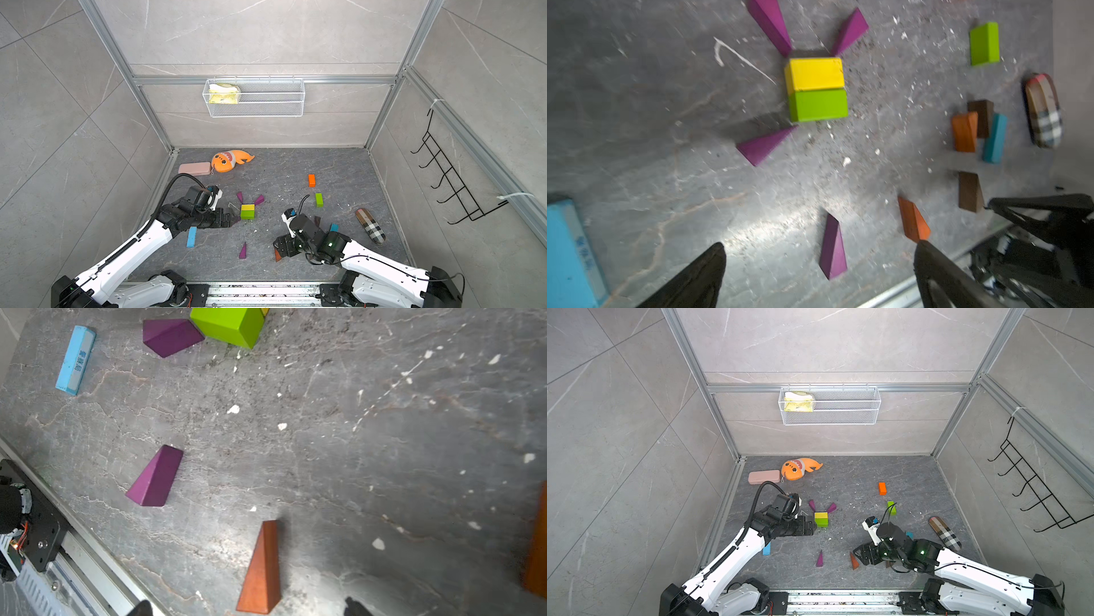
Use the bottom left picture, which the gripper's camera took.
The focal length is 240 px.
The fingertips would draw even with the orange wedge @ x=262, y=568 after a forward move of 0.06 meters.
